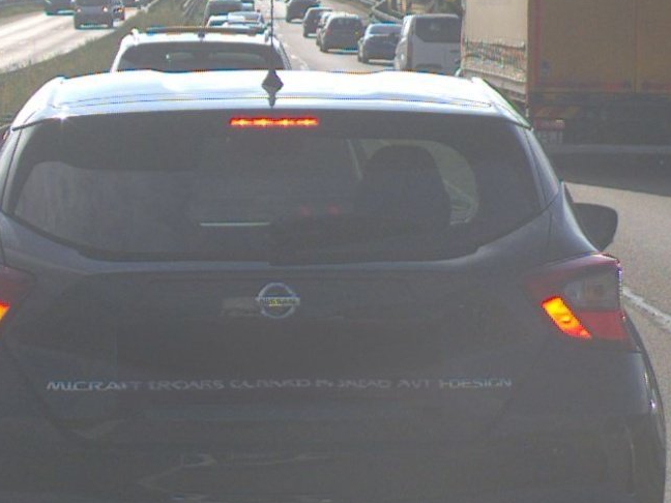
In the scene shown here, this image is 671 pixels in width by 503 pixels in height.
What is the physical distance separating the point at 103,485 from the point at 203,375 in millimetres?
353

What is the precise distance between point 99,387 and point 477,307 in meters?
0.82

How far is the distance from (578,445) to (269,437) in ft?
2.16

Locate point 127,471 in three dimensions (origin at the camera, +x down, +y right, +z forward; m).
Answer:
(0.46, -0.43, 7.47)

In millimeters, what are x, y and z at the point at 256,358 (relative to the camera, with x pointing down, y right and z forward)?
(222, -166, 7432)

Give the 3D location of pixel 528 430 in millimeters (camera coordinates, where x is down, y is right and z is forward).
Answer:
(376, 408, 7525)

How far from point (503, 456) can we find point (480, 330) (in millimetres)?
274

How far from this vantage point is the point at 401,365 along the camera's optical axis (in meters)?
7.49

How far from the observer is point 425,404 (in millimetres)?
7558

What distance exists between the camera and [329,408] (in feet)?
24.8

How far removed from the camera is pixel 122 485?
749 cm

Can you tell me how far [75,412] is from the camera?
7493 millimetres

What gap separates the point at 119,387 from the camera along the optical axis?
743 centimetres

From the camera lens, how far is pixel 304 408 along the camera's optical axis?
299 inches

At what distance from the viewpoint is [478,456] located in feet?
24.8

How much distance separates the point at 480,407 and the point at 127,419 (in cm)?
74

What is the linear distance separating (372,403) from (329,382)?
4.4 inches

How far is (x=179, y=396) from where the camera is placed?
747cm
